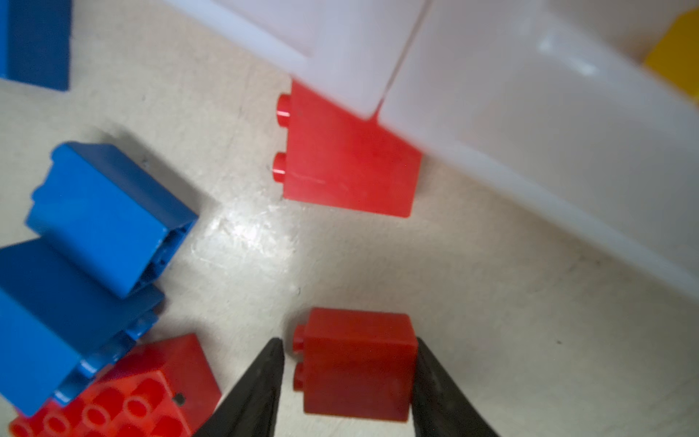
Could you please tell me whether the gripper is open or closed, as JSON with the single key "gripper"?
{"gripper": "open"}
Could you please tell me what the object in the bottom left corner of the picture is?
It is a red toy building brick with round studs.
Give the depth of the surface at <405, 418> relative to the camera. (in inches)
3.5 inches, roughly.
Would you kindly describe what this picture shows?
The picture shows red and blue toy building bricks on a pale surface beside a translucent white container, with dark gripper fingers on either side of one red brick.
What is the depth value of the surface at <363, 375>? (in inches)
Looks like 3.4 inches.
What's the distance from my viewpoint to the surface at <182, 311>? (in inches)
4.1 inches, roughly.
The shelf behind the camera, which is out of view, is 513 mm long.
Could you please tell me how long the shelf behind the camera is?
The shelf behind the camera is 513 mm long.
